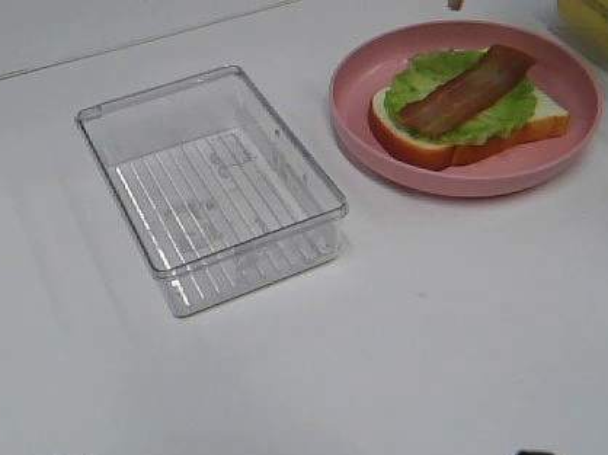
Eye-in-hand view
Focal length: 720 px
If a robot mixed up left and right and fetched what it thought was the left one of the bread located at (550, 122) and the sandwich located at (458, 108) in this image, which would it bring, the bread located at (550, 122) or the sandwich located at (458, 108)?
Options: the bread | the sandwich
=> the bread
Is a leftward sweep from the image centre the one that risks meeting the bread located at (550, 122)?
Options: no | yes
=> no
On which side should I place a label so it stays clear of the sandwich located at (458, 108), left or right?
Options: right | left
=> left
